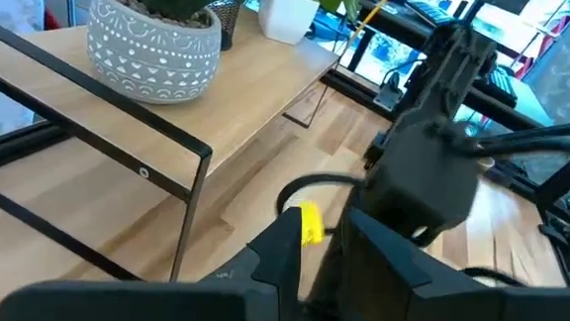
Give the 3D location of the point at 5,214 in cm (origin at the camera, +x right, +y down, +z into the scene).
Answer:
(-26.1, 5.0, 30.2)

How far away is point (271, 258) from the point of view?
2.71 inches

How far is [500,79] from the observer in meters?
1.160

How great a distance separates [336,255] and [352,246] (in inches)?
6.19

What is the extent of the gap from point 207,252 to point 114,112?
17.5cm

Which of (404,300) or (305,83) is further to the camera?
(305,83)

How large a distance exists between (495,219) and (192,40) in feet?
1.975

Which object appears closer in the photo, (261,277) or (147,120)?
(261,277)

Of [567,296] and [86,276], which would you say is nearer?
[567,296]

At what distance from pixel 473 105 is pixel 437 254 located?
761 millimetres

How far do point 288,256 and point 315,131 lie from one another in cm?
53.0

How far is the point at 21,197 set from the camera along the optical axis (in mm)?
319

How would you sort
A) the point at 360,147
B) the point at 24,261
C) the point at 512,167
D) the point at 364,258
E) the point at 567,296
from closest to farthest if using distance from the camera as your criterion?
the point at 567,296 < the point at 364,258 < the point at 24,261 < the point at 360,147 < the point at 512,167

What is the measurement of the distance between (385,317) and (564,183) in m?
0.836

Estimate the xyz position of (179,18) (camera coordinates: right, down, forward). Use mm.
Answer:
(-73, -98, 225)

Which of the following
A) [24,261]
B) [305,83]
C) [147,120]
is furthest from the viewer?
[305,83]

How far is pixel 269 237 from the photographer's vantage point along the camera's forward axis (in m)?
0.080

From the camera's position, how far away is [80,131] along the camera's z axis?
218 mm

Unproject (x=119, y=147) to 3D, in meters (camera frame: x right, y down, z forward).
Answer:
(-0.106, -0.008, 0.208)

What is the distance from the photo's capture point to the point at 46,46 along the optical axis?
0.261 meters

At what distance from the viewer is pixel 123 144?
0.690 ft

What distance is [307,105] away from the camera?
2.152 feet

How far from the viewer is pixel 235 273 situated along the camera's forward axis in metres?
0.062
